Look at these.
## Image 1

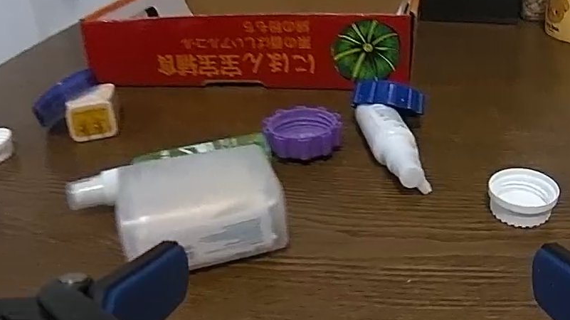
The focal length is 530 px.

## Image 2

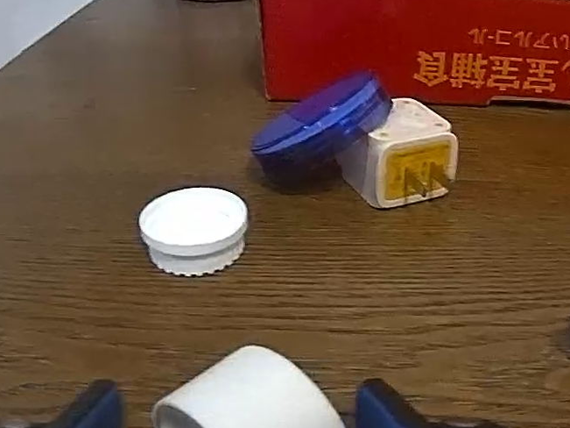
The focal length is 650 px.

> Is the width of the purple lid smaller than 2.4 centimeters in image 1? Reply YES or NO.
NO
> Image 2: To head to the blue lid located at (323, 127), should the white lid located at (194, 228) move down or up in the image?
up
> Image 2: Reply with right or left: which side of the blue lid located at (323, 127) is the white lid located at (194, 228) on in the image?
left
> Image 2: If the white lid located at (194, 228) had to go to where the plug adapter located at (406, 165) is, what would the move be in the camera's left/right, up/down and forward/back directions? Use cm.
right by 8.6; up by 2.6; forward by 2.1
